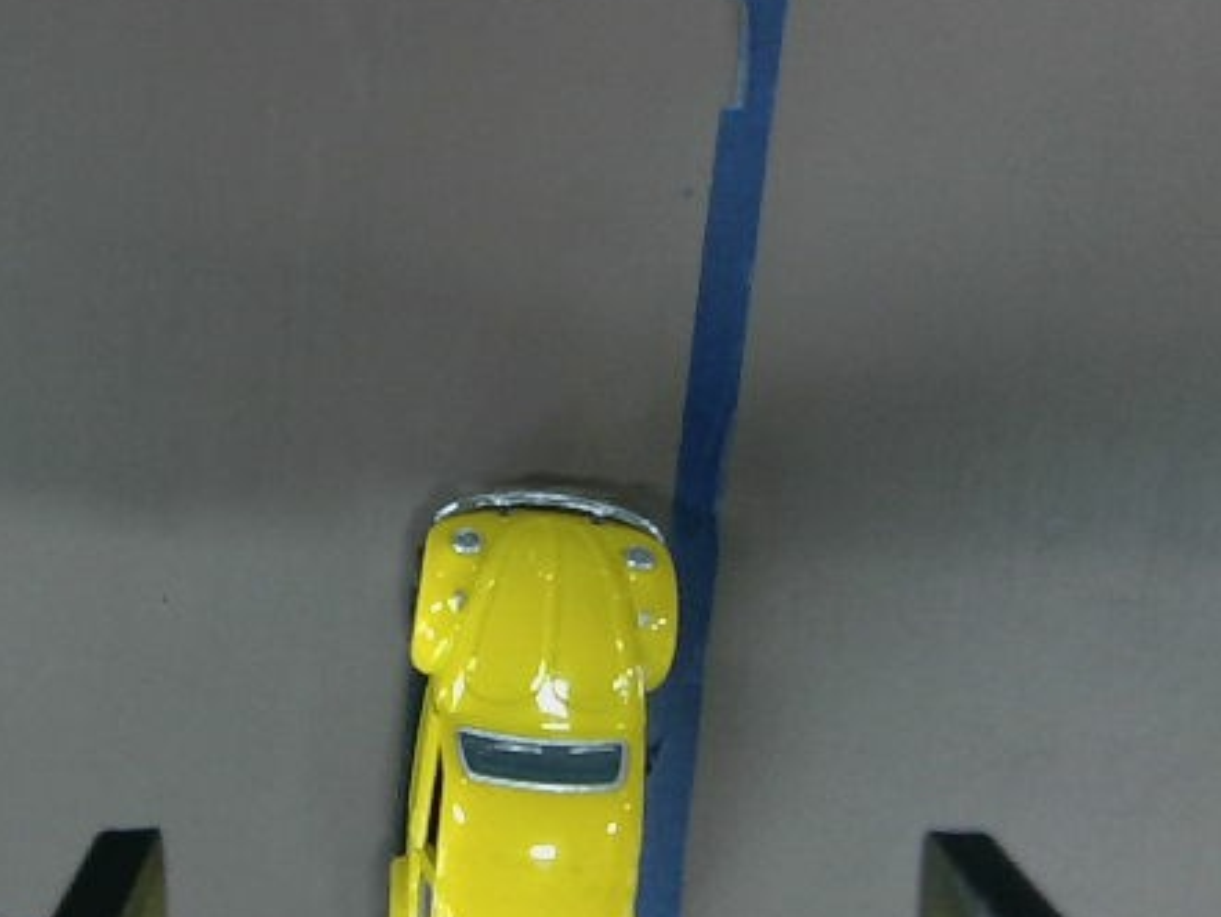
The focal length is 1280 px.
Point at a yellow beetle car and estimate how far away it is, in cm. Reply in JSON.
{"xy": [548, 595], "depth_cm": 22.3}
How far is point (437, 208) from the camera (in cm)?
23.8
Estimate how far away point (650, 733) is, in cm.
25.3
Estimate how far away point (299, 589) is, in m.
0.249
